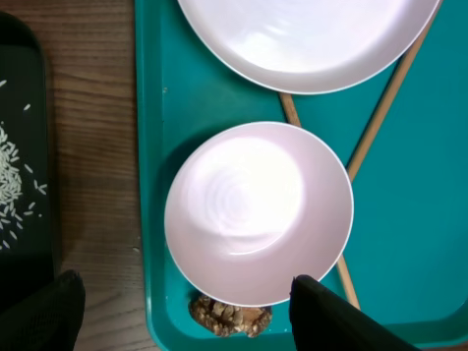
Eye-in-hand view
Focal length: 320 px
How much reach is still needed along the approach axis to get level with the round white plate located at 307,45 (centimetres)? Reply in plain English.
Projected onto the approach axis, the distance from the fingertips to the round white plate located at 307,45 comes to 16.8 centimetres.
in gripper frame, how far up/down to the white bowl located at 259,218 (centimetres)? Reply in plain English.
The TCP, moving up or down in the gripper's own frame to center on the white bowl located at 259,218, needs to go 5.9 centimetres down.
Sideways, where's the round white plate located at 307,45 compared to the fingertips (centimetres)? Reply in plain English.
Lining my fingers up with the round white plate located at 307,45 takes a sideways move of 8.3 centimetres right.
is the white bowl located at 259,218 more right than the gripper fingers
yes
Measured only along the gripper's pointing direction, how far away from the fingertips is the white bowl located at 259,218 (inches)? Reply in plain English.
To be level with the white bowl located at 259,218, the gripper must still advance 4.9 inches.
